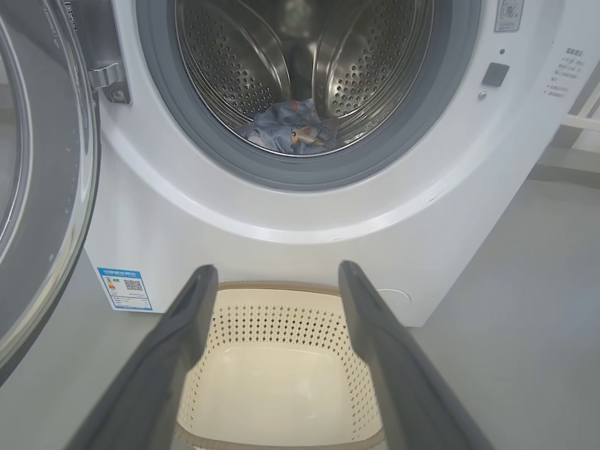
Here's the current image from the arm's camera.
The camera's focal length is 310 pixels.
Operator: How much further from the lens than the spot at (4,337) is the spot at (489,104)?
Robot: Approx. 6.9 inches
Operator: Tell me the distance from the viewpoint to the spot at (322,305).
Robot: Approx. 18.5 inches
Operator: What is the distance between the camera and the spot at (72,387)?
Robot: Approx. 16.3 inches
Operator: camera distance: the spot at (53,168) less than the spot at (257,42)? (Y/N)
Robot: Y
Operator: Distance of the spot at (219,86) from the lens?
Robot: Approx. 22.6 inches
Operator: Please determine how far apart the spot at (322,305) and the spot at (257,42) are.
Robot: Approx. 18.9 inches
